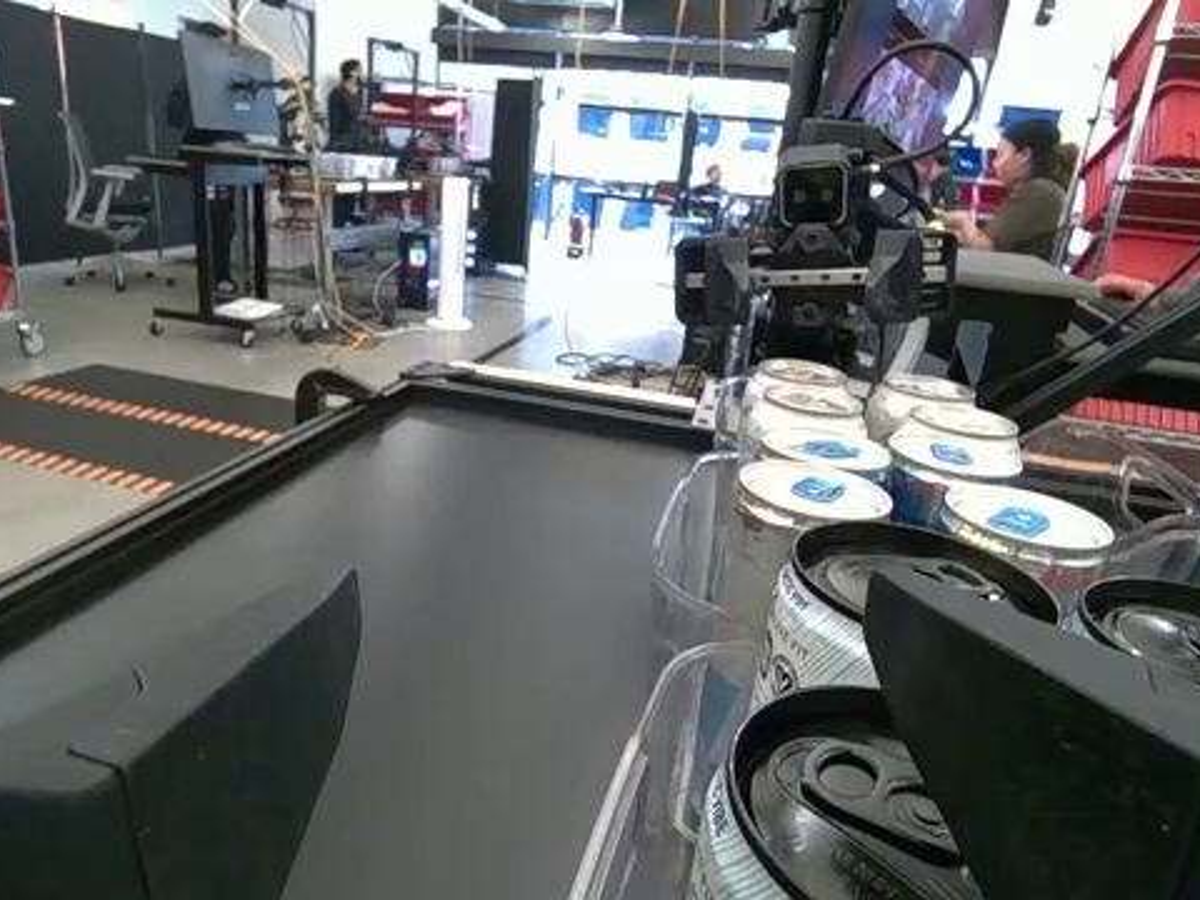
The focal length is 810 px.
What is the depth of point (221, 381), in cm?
383.6
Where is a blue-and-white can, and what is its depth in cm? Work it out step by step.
Location: (941, 463)
Edges: (891, 482), (1008, 482)
Apparent size = 1008 - 891 = 117 px
Physical size ≈ 4.5 cm
Distance = focal length * physical size / apparent size = 810 * 4.5 / 117 = 31.2 cm
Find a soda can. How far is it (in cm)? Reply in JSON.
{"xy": [826, 828], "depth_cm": 10.9}
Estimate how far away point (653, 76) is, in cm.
474.8
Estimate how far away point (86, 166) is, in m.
4.761
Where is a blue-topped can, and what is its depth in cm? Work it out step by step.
Location: (853, 453)
Edges: (765, 437), (889, 466)
Apparent size = sqrt((889 - 765)^2 + (466 - 437)^2) = 127 px
Physical size ≈ 4.8 cm
Distance = focal length * physical size / apparent size = 810 * 4.8 / 127 = 30.6 cm
